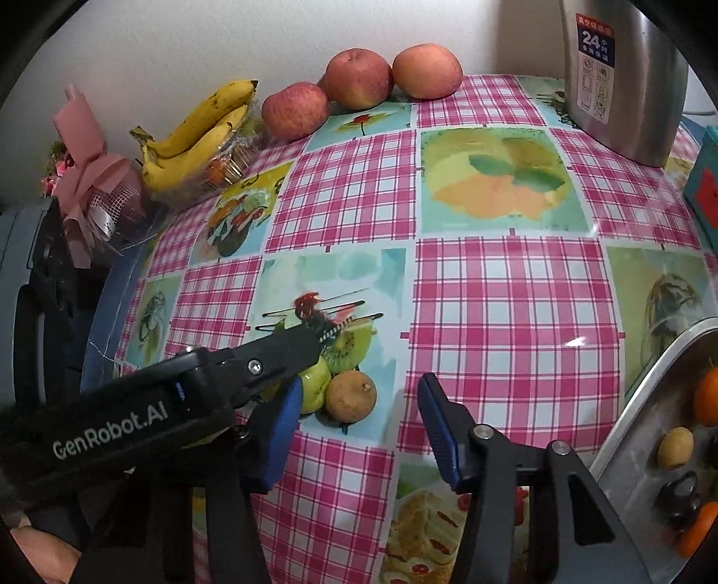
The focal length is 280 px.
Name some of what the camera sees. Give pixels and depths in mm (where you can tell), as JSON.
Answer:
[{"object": "pink wrapped bouquet", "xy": [90, 175]}, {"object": "metal tray", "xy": [637, 449]}, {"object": "small brown fruit", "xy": [351, 395], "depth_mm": 128}, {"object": "teal box", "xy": [705, 189]}, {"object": "steel thermos jug", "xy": [619, 77]}]

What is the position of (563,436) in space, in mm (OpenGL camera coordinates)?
(102, -63, -97)

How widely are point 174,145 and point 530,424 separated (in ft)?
1.55

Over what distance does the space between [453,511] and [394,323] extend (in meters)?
0.11

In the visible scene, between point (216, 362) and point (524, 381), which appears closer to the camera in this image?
point (216, 362)

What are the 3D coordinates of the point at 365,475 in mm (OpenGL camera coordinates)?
(4, -89, -129)

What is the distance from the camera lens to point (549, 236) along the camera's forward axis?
13.2 cm

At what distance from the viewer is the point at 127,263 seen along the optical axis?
0.39m

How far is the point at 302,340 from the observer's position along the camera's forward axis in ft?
0.38

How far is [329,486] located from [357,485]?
0.69 inches

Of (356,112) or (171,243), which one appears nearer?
(356,112)

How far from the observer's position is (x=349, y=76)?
0.21m

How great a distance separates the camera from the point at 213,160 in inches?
10.20

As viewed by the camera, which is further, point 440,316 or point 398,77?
point 398,77

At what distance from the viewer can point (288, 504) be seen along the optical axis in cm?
13.6

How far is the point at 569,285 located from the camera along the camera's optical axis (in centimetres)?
12.0

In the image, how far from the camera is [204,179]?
288mm

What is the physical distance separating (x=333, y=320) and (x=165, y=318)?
216 millimetres
